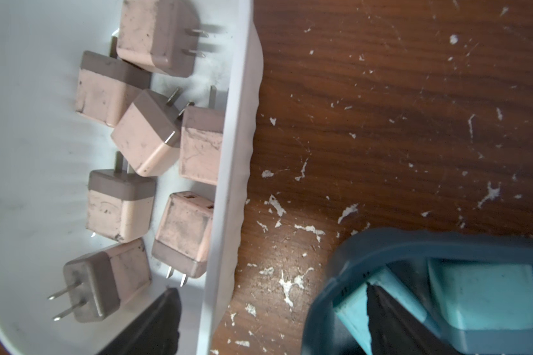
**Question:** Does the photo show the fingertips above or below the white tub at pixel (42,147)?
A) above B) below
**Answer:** B

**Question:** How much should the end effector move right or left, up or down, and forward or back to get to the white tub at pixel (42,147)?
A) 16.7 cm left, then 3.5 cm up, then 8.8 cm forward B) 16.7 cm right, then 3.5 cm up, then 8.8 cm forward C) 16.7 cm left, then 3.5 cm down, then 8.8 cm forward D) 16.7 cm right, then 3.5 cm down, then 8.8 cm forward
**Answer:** A

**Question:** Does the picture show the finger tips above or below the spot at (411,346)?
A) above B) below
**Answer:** A

